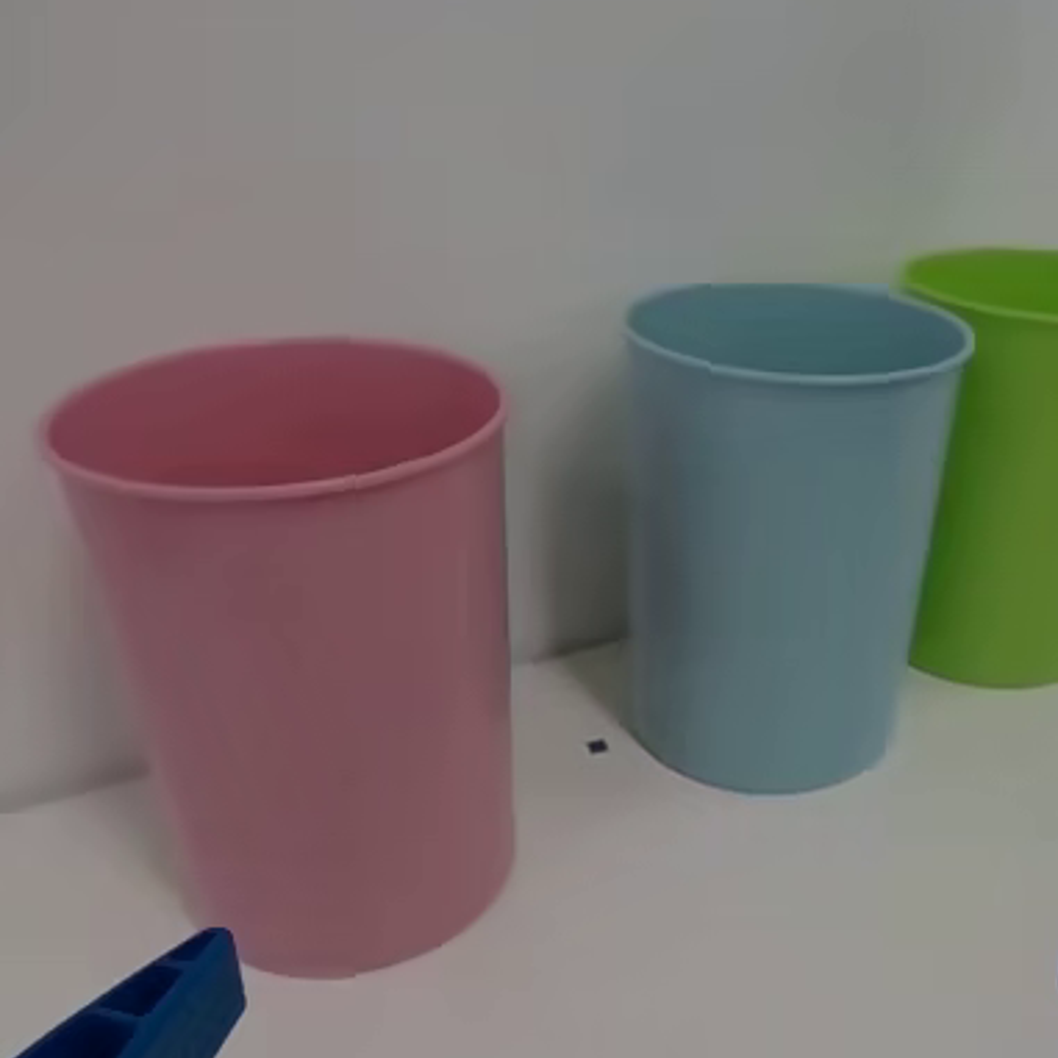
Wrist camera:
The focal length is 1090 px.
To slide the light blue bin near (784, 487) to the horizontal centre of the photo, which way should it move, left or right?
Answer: Left
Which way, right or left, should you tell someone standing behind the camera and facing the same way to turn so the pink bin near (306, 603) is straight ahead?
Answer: Left
